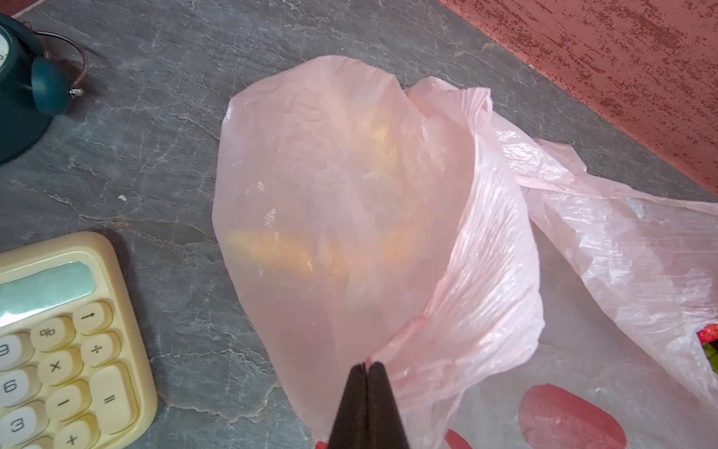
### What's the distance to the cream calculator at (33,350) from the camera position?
17.9 centimeters

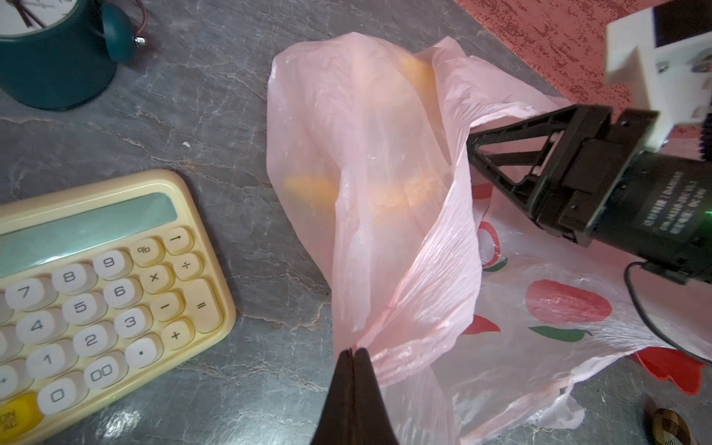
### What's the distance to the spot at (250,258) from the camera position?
21.4 centimeters

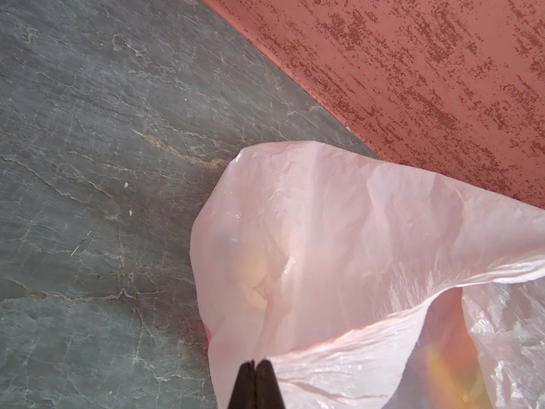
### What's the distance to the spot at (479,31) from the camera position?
46.5 centimeters

